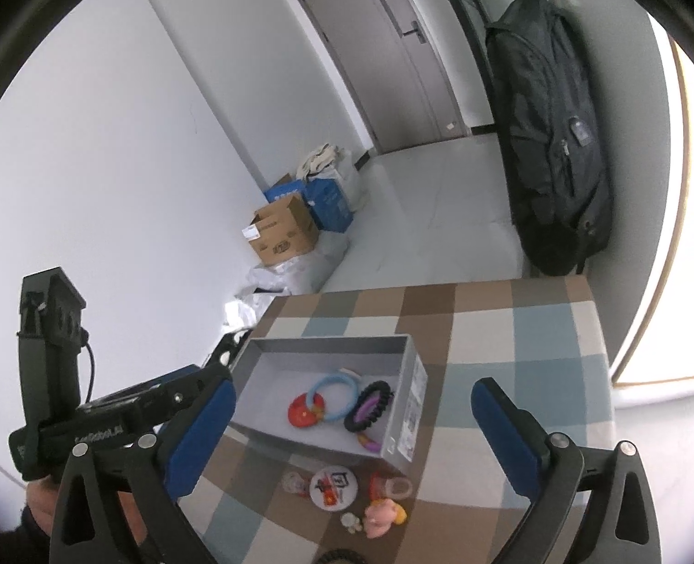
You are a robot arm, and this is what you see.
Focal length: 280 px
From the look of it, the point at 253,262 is 128.1 cm from the camera.
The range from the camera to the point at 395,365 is 23.5 cm.
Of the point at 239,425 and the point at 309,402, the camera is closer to the point at 239,425.
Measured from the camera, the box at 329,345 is 24.9 cm away.
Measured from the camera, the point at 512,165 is 35.8 cm away.
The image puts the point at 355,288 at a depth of 108.4 cm.
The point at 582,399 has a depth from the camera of 14.6 cm.
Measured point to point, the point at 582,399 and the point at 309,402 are 24.4 cm apart.
